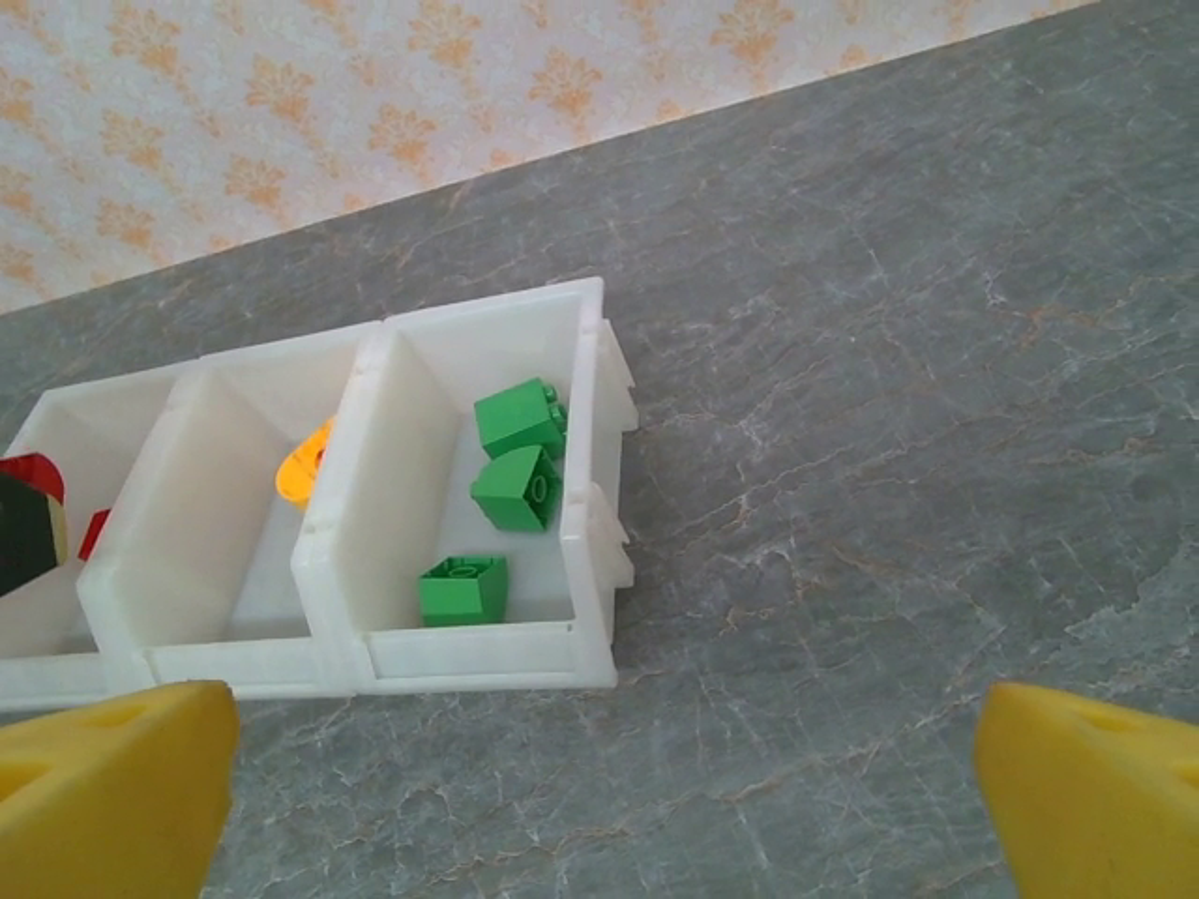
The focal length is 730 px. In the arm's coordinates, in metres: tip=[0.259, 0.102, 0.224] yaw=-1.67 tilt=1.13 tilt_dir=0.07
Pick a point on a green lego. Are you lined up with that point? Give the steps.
Green lego: pixel (518, 416)
Where the gripper would land if lowered vertically: (805, 890)
Gap right in the picture ≈ -0.107 m
Gap up in the picture ≈ 0.208 m
Picture right, in the arm's axes = (cos(yaw), sin(yaw)) = (cos(-1.67), sin(-1.67)) = (-0.099, -0.995)
Picture up, in the arm's axes = (-sin(yaw), cos(yaw)) = (0.995, -0.099)
Move = gap right × picture right + gap up × picture up = -0.107 × (-0.099, -0.995) + 0.208 × (0.995, -0.099) = (0.218, 0.086) m
Target = tip + move = (0.259, 0.102) + (0.218, 0.086) = (0.477, 0.188) m
Length of the move = √(0.218² + 0.086²) = 0.234 m
Lined up (within 0.02 m)? 0.234 ≥ 0.02, so no
